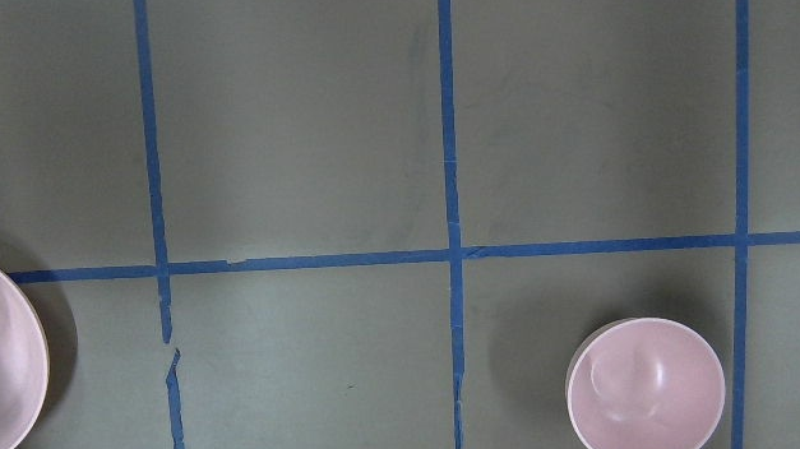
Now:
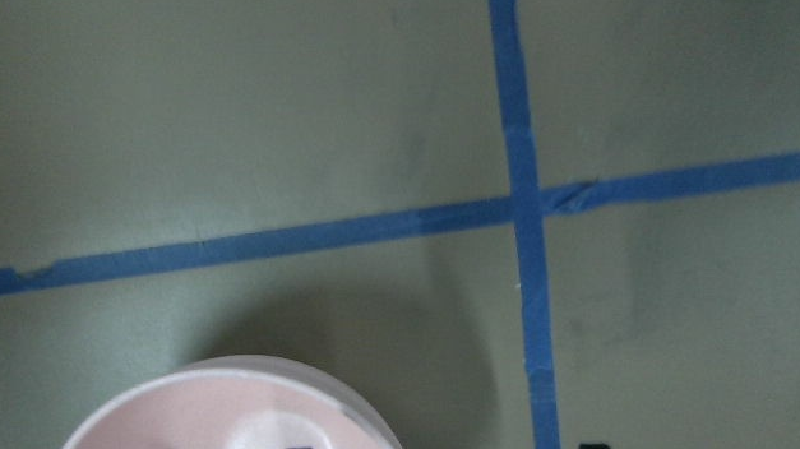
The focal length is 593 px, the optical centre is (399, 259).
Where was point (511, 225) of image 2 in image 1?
[448, 262]
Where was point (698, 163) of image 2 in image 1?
[528, 243]
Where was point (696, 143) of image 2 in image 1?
[527, 234]
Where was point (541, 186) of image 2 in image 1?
[462, 246]
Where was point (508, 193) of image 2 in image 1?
[448, 248]
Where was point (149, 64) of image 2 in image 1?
[301, 181]
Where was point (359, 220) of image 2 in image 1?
[383, 254]
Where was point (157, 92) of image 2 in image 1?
[303, 193]
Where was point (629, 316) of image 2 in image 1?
[497, 306]
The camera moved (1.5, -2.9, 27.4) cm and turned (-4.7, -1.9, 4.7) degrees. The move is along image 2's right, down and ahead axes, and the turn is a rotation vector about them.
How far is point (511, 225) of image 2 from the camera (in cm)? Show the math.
Same point in image 1: (448, 262)
Lens distortion: small
Corrected for the turn = (448, 262) rotated by (4.7, 1.9, -4.7) degrees = (466, 208)
Parallax in x = 466 − 511 = -45 px
Pixels from centre = 466 − 399 = 67 px
Depth = (focal length × move right − pixels from centre × move ahead) ÷ parallax = (593 × 1.5 − 67 × 27.4) ÷ (-45) = (889.5 − 1835.8) ÷ (-45) = -946.3 ÷ (-45) = 21.0 cm
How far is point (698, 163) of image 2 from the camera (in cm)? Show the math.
Same point in image 1: (528, 243)
Lens distortion: small
Corrected for the turn = (528, 243) rotated by (4.7, 1.9, -4.7) degrees = (546, 182)
Parallax in x = 546 − 698 = -152 px
Pixels from centre = 546 − 399 = 147 px
Depth = (focal length × move right − pixels from centre × move ahead) ÷ parallax = (593 × 1.5 − 147 × 27.4) ÷ (-152) = (889.5 − 4027.8) ÷ (-152) = -3138.3 ÷ (-152) = 20.6 cm
